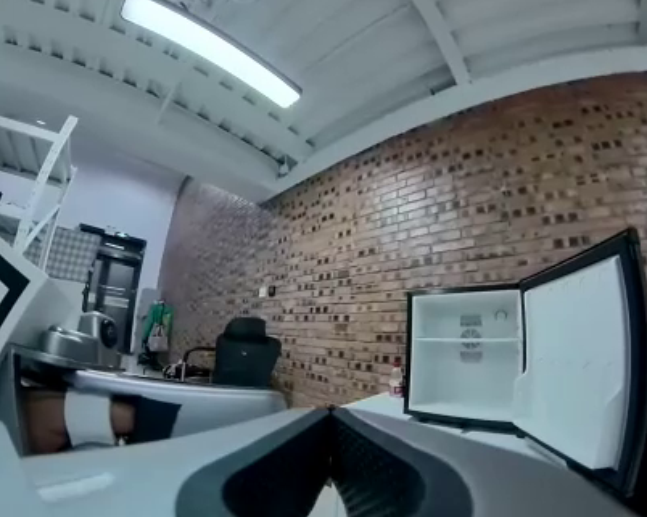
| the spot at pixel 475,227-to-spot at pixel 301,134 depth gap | 1.2 m |
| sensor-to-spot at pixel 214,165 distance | 2.2 m |
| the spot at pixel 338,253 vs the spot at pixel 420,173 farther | The spot at pixel 338,253 |
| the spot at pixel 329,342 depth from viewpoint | 1.5 m |
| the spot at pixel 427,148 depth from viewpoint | 1.4 m |
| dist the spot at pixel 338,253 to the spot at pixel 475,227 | 0.9 m |
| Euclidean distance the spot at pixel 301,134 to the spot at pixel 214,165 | 0.9 m |
